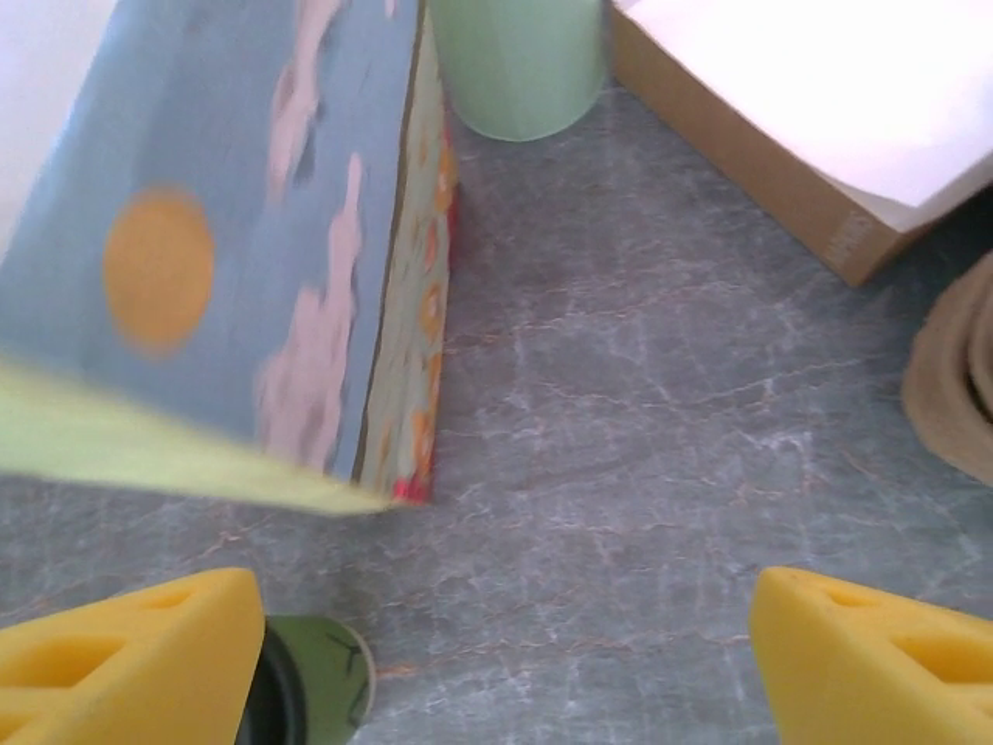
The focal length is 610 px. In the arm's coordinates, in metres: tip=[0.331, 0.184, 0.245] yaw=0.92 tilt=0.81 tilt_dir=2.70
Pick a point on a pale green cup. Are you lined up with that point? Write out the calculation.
Pale green cup: pixel (520, 62)
Spot straight below the gripper: (601, 582)
Offset right in the image ~ -0.026 m
Offset up in the image ~ 0.270 m
Image right, in the arm's axes = (cos(yaw), sin(yaw)) = (cos(0.92), sin(0.92)) = (0.606, 0.796)
Image up, in the arm's axes = (-sin(yaw), cos(yaw)) = (-0.796, 0.606)
Move = offset right * image right + offset up * image up = -0.026 * (0.606, 0.796) + 0.270 * (-0.796, 0.606) = (-0.231, 0.143) m
Target = tip + move = (0.331, 0.184) + (-0.231, 0.143) = (0.100, 0.327) m
Length of the move = sqrt((-0.231)**2 + 0.143**2) = 0.272 m
Lined up (within 0.02 m)? 0.272 >= 0.02, so no
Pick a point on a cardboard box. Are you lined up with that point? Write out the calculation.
Cardboard box: pixel (778, 124)
Spot straight below the gripper: (601, 582)
Offset right in the image ~ 0.103 m
Offset up in the image ~ 0.217 m
Image right, in the arm's axes = (cos(yaw), sin(yaw)) = (cos(0.92), sin(0.92)) = (0.606, 0.796)
Image up, in the arm's axes = (-sin(yaw), cos(yaw)) = (-0.796, 0.606)
Move = offset right * image right + offset up * image up = 0.103 * (0.606, 0.796) + 0.217 * (-0.796, 0.606) = (-0.110, 0.213) m
Target = tip + move = (0.331, 0.184) + (-0.110, 0.213) = (0.221, 0.397) m
Length of the move = sqrt((-0.110)**2 + 0.213**2) = 0.240 m
Lined up (within 0.02 m)? 0.240 >= 0.02, so no
